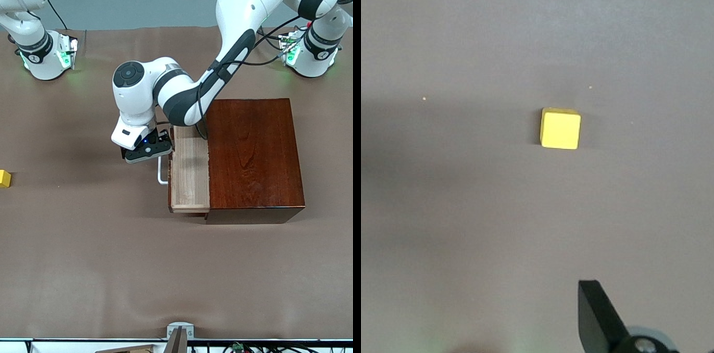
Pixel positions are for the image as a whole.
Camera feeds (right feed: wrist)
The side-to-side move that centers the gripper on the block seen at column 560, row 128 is 0.116m right.
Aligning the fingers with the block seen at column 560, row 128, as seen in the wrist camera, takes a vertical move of 0.033m up.
